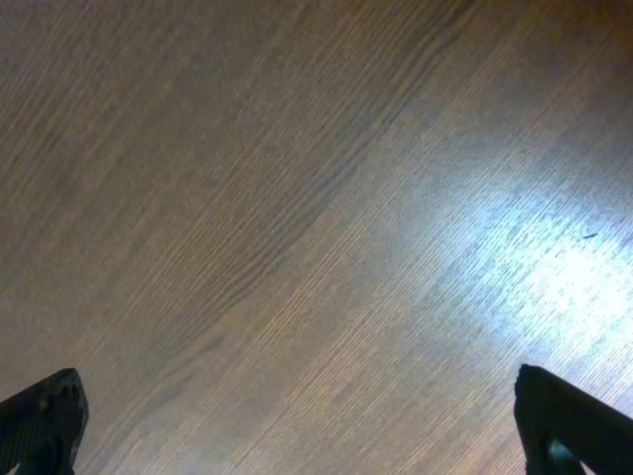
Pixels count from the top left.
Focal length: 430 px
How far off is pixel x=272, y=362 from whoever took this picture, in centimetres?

31.7 centimetres, roughly.

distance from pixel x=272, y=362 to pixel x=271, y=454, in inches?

I'd say 3.1 inches.

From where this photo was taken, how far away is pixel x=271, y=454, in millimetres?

I'd say 333 millimetres.

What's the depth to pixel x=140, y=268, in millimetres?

Maybe 293 millimetres.

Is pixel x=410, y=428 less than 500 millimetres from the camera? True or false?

true

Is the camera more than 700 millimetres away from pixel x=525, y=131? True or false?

false

